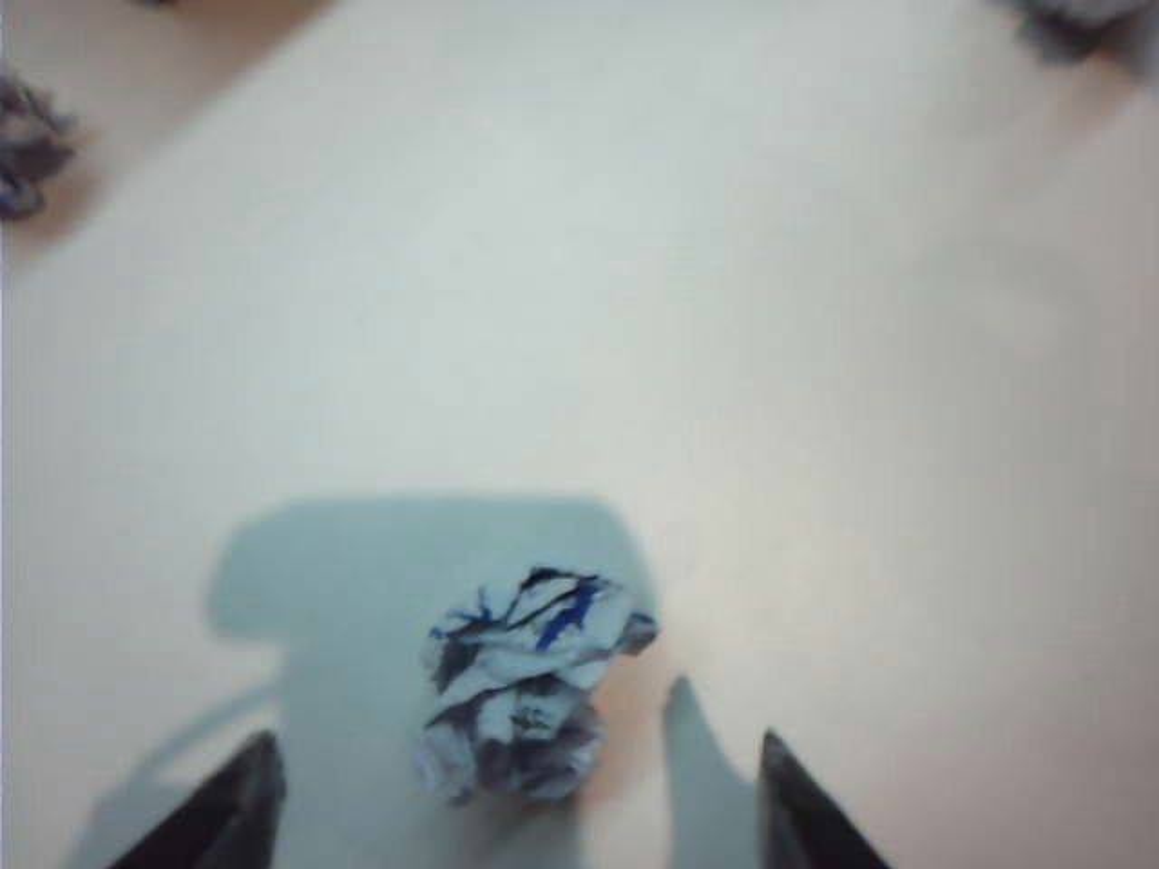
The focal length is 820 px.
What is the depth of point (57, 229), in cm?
18.8
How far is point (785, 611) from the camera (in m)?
0.162
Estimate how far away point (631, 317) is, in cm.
17.7
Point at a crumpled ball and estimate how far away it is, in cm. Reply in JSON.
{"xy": [527, 685], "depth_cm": 13.3}
